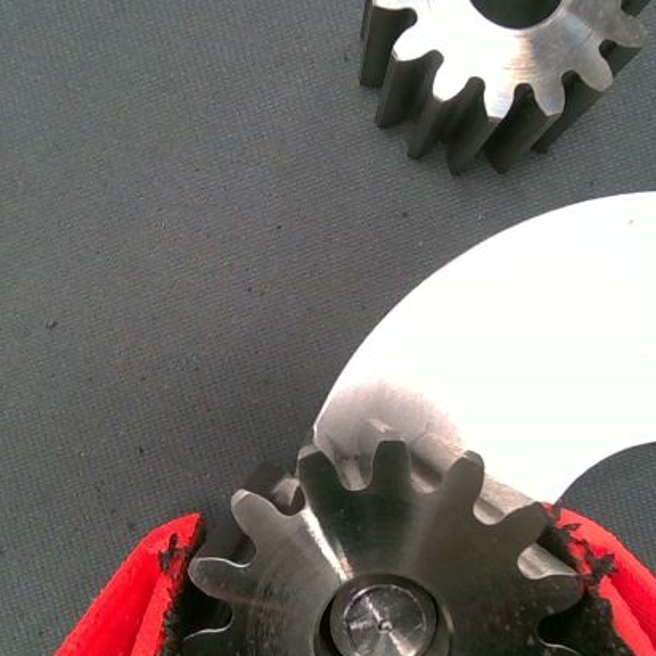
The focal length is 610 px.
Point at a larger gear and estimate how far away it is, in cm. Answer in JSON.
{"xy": [381, 640], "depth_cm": 7.6}
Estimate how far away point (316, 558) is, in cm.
7.5
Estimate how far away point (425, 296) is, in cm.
10.8
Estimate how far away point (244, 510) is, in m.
0.075
